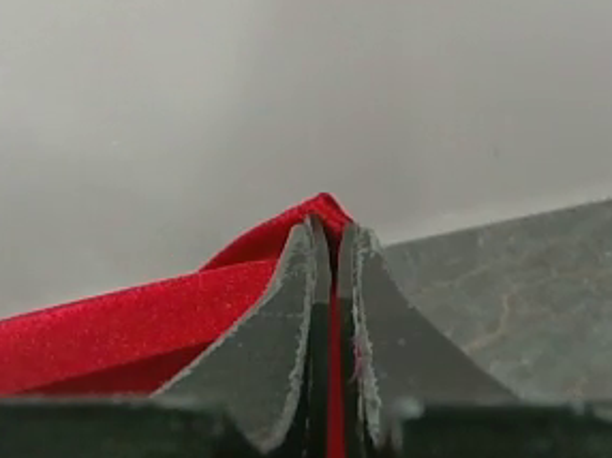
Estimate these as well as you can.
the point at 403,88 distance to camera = 794 mm
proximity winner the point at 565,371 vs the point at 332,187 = the point at 565,371
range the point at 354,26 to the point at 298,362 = 691 mm
